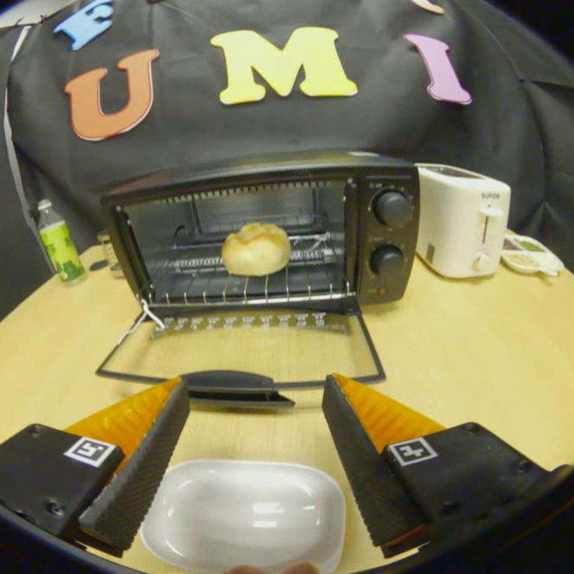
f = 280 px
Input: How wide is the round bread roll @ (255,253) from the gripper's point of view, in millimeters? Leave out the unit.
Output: 76
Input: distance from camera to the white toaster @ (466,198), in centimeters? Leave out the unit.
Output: 27
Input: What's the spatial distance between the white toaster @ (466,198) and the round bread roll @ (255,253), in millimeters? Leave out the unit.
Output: 292
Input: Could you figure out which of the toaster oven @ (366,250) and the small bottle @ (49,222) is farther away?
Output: small bottle
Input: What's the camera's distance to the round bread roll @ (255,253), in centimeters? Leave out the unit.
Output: 30
